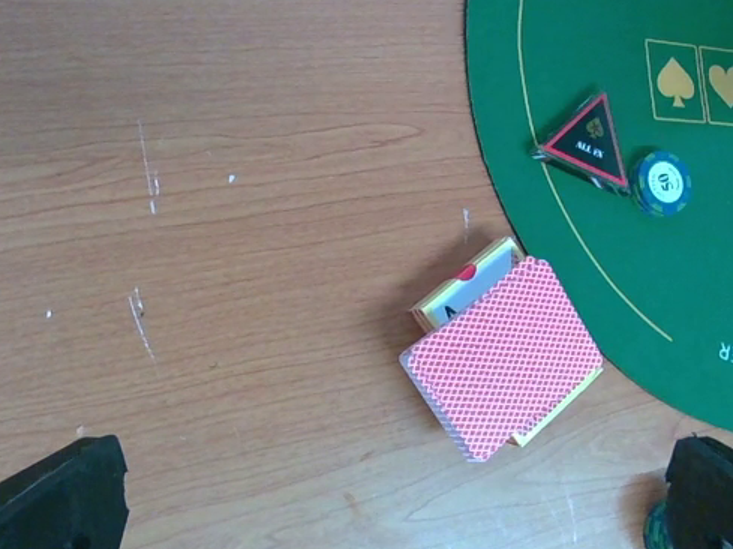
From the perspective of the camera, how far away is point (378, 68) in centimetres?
32.4

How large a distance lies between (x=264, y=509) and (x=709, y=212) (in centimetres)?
32.5

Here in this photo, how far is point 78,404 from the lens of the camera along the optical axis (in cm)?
26.9

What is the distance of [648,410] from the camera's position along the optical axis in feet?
1.134

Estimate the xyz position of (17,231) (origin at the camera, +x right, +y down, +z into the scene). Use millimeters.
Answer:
(-158, -19, 270)

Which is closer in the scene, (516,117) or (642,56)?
(516,117)

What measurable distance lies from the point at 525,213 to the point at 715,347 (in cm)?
15.5

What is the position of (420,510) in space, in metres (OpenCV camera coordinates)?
(0.028, 0.122, 0.303)

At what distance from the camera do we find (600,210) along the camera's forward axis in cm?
35.0

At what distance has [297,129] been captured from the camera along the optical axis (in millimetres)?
309

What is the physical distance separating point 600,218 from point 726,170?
109 mm

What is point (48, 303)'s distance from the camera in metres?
0.270

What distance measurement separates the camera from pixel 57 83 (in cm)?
28.1

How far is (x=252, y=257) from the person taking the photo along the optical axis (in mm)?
296

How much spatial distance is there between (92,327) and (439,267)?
175mm

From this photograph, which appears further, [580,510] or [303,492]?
[580,510]

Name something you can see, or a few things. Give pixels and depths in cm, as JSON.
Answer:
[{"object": "table", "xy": [219, 200], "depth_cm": 29.4}]

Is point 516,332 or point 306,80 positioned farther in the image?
point 306,80
